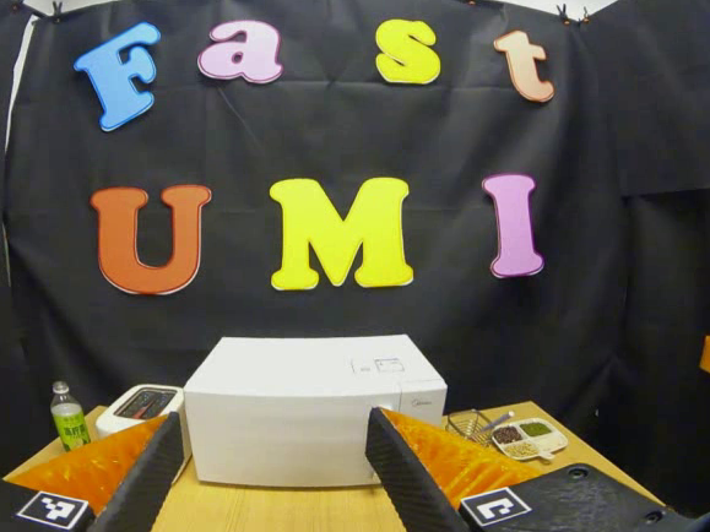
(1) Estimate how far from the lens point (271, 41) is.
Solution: 846 mm
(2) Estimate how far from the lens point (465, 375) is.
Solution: 977 mm
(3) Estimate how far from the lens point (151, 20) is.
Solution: 759 mm
